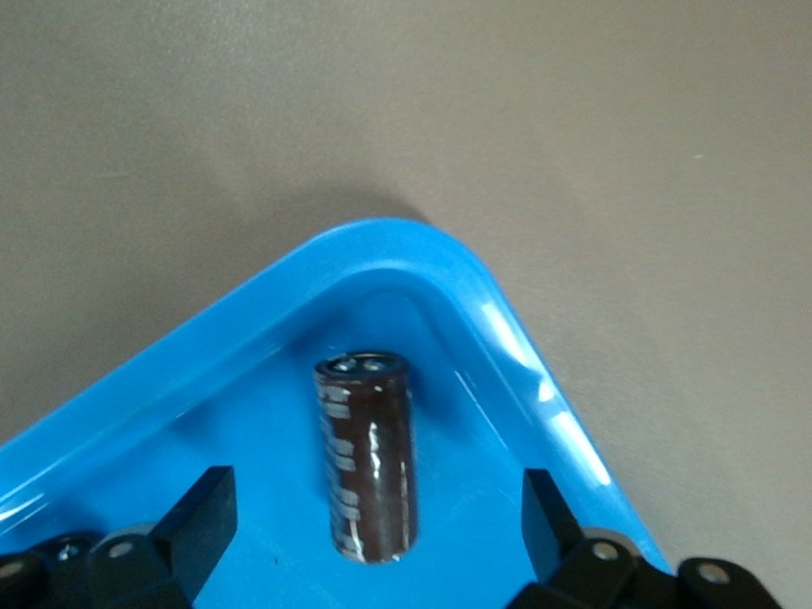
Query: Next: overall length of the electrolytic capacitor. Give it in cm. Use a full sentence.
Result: The real-world length of the electrolytic capacitor comes to approximately 6.5 centimetres.
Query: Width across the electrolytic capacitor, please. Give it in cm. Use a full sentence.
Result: The span of the electrolytic capacitor from edge to edge is 2.6 centimetres.
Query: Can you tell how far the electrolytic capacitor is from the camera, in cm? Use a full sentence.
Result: The depth at the electrolytic capacitor is 14.5 centimetres.
